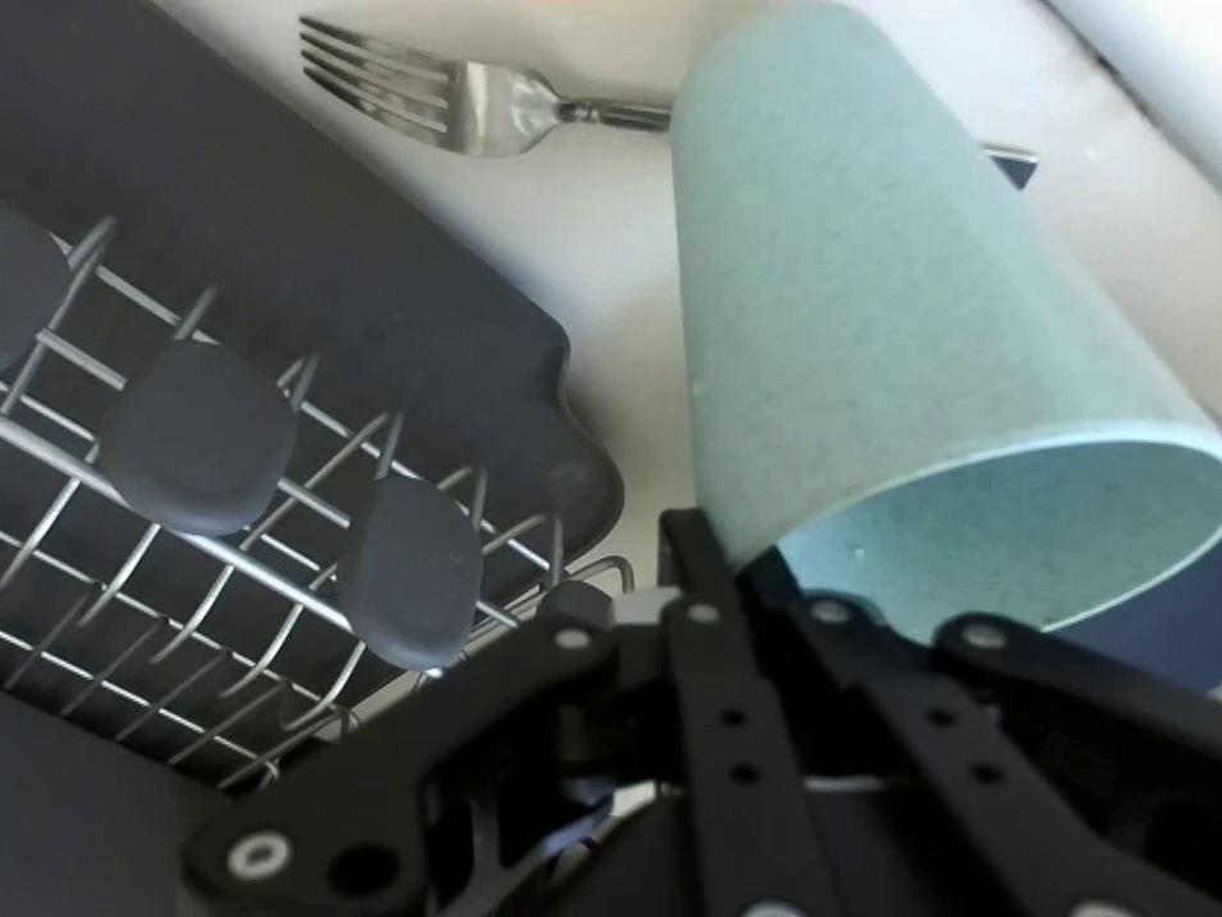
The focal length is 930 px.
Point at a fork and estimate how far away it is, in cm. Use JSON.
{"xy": [498, 110], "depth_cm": 25.8}
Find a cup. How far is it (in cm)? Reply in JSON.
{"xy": [859, 280], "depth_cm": 14.0}
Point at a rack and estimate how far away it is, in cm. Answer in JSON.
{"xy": [337, 287], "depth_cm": 29.4}
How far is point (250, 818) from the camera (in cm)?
8.9
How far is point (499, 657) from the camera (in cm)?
11.5
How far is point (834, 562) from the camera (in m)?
0.188
